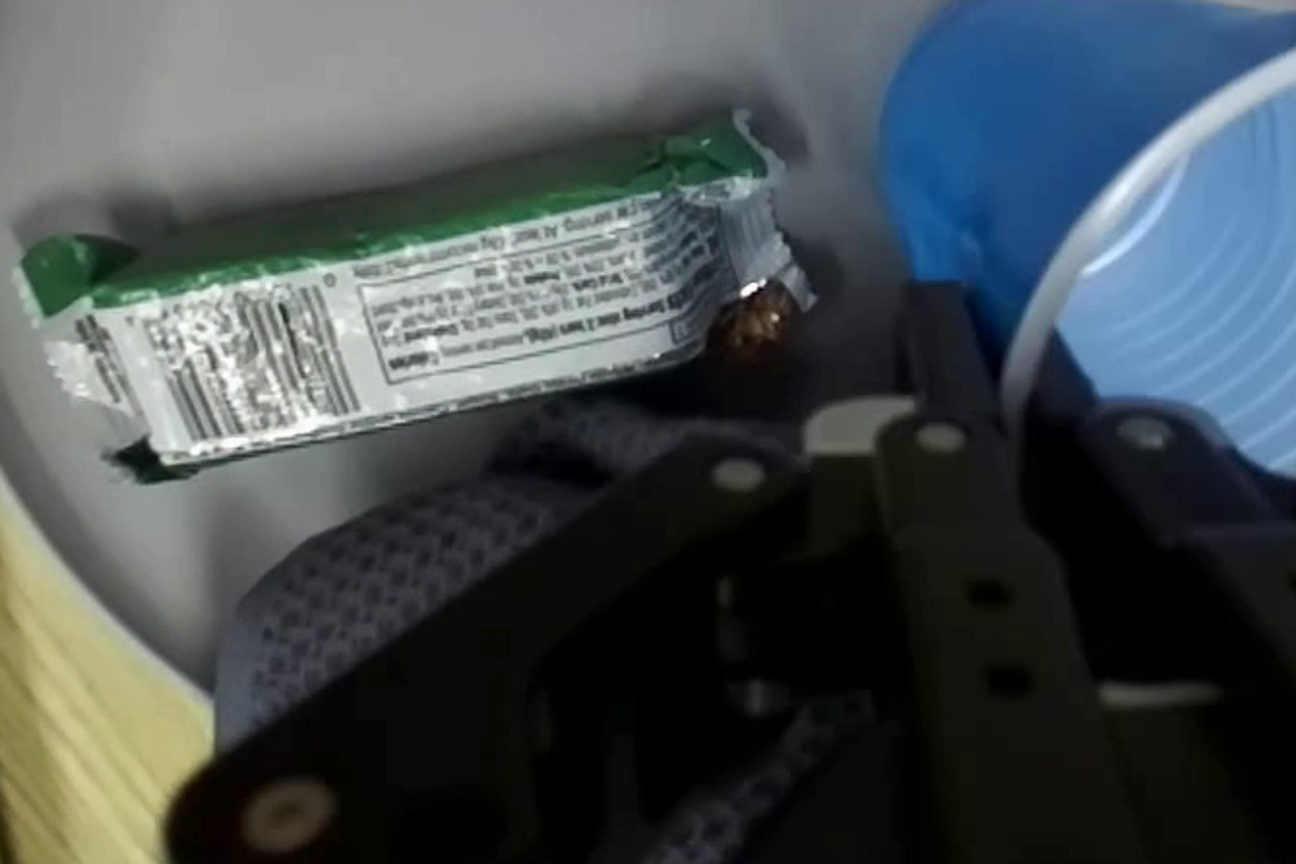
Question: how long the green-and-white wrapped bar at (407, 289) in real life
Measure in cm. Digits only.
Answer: 13.2

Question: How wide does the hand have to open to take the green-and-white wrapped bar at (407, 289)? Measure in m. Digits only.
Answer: 0.041

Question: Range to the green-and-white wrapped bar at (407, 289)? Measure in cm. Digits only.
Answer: 24.0

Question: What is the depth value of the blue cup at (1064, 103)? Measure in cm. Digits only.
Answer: 17.0

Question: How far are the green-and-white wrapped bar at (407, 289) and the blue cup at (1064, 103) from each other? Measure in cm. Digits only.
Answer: 12.0

